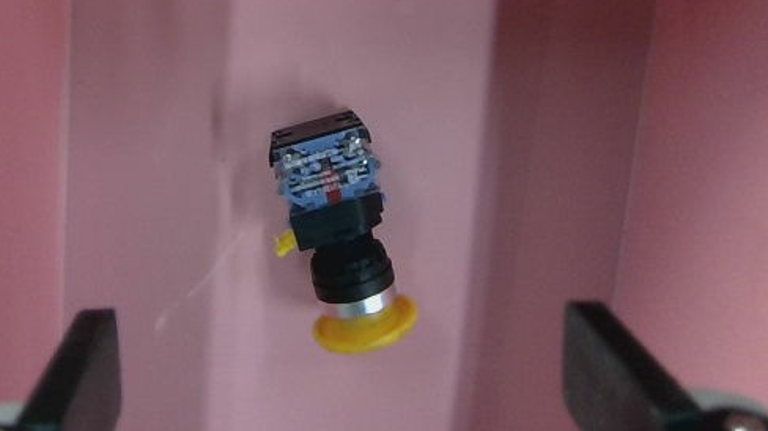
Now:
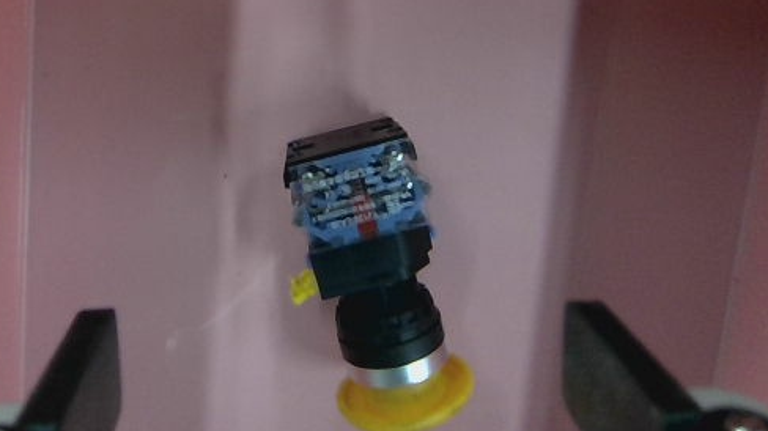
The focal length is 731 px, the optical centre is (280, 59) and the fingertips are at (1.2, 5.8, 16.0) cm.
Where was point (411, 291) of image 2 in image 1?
[368, 243]
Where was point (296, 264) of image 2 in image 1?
[279, 225]
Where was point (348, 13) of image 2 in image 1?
[317, 30]
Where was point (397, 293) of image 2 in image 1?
[357, 245]
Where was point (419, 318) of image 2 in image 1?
[374, 264]
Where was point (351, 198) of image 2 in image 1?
[321, 173]
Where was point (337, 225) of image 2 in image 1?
[310, 194]
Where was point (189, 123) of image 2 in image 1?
[194, 119]
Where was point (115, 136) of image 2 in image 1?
[135, 131]
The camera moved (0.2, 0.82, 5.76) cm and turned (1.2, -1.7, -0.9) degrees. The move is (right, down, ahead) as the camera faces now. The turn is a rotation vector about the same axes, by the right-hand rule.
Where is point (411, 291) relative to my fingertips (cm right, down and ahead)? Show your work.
Match in image 1: (368, 243)
Lens distortion: small
Corrected for the turn = (368, 243) rotated by (-1.2, 1.7, 0.9) degrees = (388, 262)
Shift in y = 262 - 291 = -29 px
Pixels from centre = 262 - 59 = 203 px
Depth = (focal length · move down - pixels from centre · move ahead) / shift = (731 · 0.82 - 203 · 5.76) / (-29) = (599.42 - 1169.28) / (-29) = -569.86 / (-29) = 19.7 cm
Right of the camera = (x - centre x) · depth / focal length = (411 - 280) · 19.7 / 731 = 3.5 cm
Down from the camera = (y - centre y) · depth / focal length = (291 - 59) · 19.7 / 731 = 6.3 cm
From the fingertips = (right, down, depth) - fingertips = (3.5, 6.3, 19.7) - (1.2, 5.8, 16.0) = (2.3, 0.5, 3.7) cm
Between the fingers? no
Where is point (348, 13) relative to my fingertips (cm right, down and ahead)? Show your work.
Match in image 1: (317, 30)
Lens distortion: small
Corrected for the turn = (317, 30) rotated by (-1.2, 1.7, 0.9) degrees = (339, 46)
Shift in y = 46 - 13 = 33 px
Pixels from centre = 46 - 59 = -13 px
Depth = (focal length · move down - pixels from centre · move ahead) / shift = (731 · 0.82 - (-13) · 5.76) / 33 = (599.42 - (-74.88)) / 33 = 674.3 / 33 = 20.4 cm
Right of the camera = (x - centre x) · depth / focal length = (348 - 280) · 20.4 / 731 = 1.9 cm
Down from the camera = (y - centre y) · depth / focal length = (13 - 59) · 20.4 / 731 = -1.3 cm
From the fingertips = (right, down, depth) - fingertips = (1.9, -1.3, 20.4) - (1.2, 5.8, 16.0) = (0.7, -7.1, 4.4) cm
Between the fingers? no
